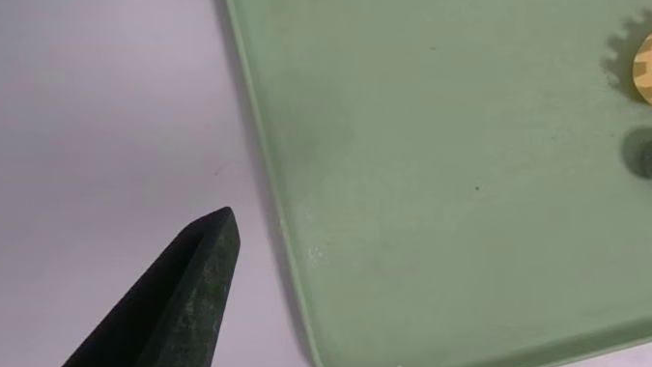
From the viewpoint of this photo, the point at <260, 169> is 0.283 m away.
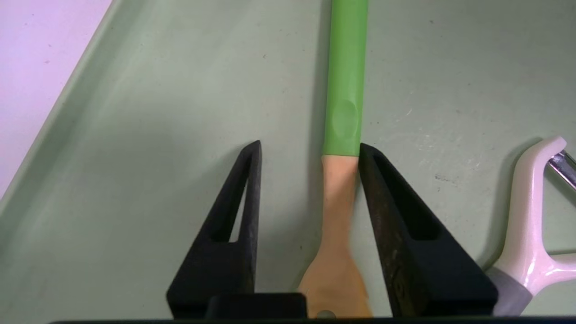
From the viewpoint of this photo, the spoon at <345, 90> is 0.114 m away.
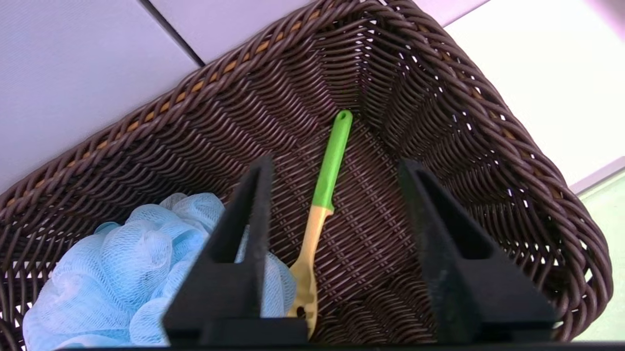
From the viewpoint of this photo, the green handle at <331, 161> is 0.236 m away.
